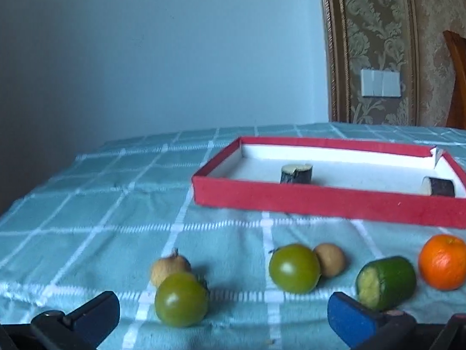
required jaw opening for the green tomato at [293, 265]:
1.4in.
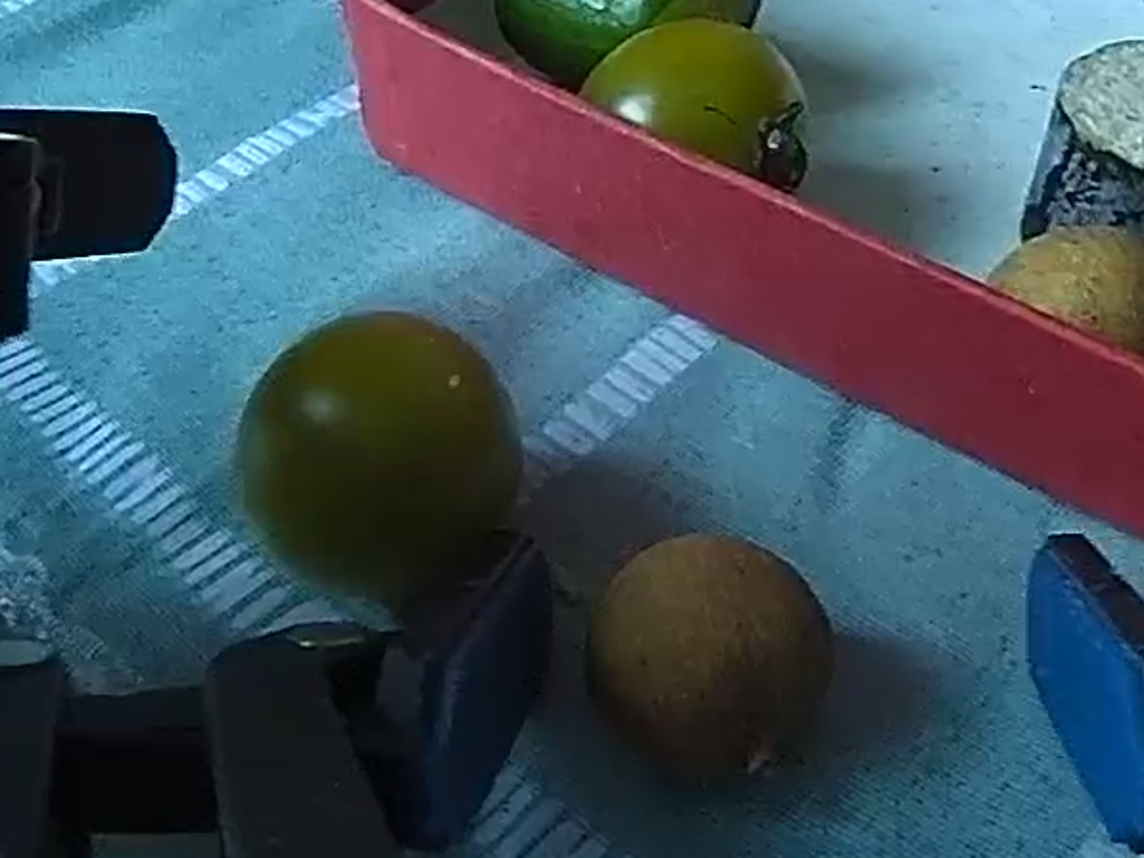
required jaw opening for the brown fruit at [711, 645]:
1.0in.
